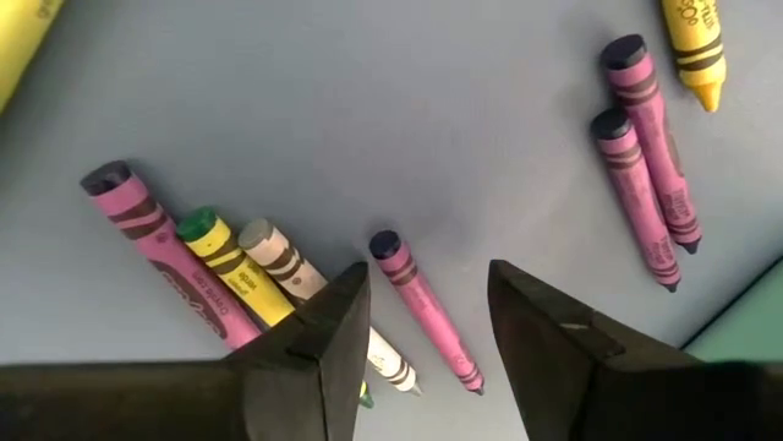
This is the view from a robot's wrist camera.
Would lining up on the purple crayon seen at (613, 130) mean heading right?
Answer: yes
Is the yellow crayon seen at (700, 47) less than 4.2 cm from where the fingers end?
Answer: no
